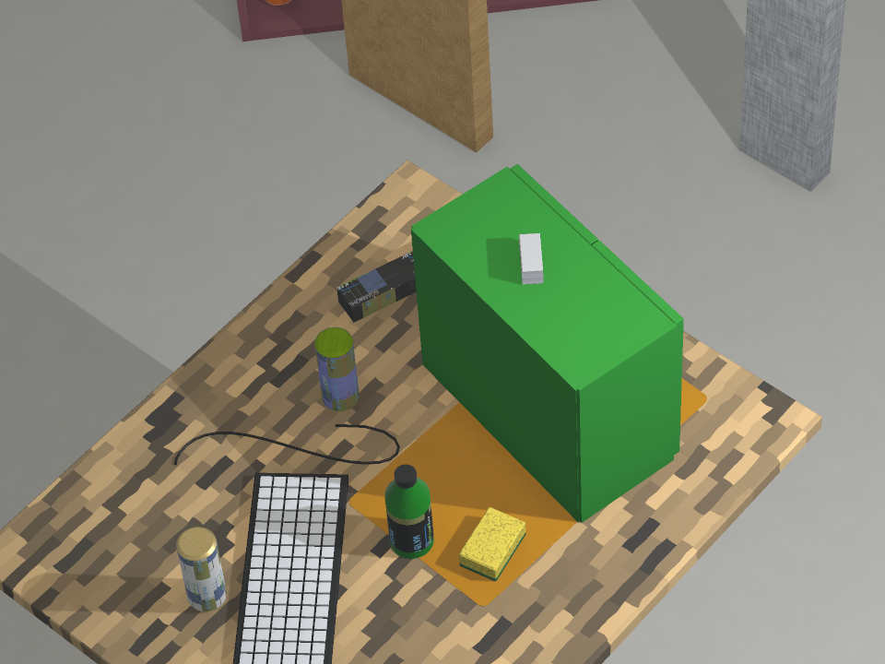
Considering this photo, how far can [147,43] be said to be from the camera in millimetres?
5657

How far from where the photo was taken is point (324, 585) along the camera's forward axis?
3884mm

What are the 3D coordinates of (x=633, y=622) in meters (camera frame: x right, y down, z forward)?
(0.255, 0.387, 3.855)

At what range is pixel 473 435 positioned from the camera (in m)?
4.04

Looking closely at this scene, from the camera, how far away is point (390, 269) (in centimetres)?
418.8

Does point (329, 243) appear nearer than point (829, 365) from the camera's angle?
Yes

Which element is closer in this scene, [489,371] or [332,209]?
[489,371]

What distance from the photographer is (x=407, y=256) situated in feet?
13.78

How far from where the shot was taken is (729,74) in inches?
217.95

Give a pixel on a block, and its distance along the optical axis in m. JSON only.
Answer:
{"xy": [531, 258], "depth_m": 3.804}

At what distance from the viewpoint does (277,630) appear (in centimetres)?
384.4

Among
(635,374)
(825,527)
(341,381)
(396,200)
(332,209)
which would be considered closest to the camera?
(635,374)

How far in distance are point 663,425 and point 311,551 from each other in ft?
1.67

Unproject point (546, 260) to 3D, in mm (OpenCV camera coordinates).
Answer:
(138, -95, 3839)

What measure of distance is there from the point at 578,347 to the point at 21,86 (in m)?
2.16

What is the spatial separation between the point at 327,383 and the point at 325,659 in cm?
41.9

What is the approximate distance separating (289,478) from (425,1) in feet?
4.82

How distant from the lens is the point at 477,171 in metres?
5.42
